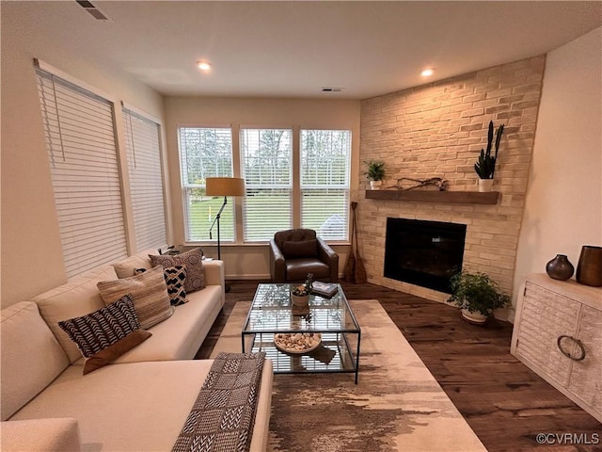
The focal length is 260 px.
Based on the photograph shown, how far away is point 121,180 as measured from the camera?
271 cm

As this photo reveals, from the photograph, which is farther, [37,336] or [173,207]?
[173,207]

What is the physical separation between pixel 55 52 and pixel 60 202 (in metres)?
1.13

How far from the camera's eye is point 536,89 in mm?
2490

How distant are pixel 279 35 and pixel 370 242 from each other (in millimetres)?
2869

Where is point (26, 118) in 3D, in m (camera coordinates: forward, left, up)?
(1.68, 1.79, 0.70)

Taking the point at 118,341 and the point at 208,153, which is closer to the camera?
the point at 118,341

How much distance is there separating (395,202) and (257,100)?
2476 mm

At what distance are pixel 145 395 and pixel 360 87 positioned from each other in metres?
3.64

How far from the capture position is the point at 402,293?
11.7 feet

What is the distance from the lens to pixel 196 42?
218 centimetres

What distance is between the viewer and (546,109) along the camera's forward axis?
2.45 metres

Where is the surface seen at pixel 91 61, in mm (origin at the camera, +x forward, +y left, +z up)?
(2293, 1868, 1465)

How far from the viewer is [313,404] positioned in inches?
68.1

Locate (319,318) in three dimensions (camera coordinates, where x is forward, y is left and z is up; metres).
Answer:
(2.12, -0.15, -0.76)

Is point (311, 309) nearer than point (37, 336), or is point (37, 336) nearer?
point (37, 336)

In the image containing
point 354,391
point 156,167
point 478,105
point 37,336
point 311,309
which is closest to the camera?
point 37,336

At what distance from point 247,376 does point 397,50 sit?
9.27ft

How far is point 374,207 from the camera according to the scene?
3.84 meters

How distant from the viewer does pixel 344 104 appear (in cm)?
383

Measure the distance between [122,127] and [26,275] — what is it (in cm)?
173

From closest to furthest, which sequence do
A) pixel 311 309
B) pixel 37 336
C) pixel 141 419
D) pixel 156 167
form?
1. pixel 141 419
2. pixel 37 336
3. pixel 311 309
4. pixel 156 167

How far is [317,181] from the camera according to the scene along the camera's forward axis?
402cm
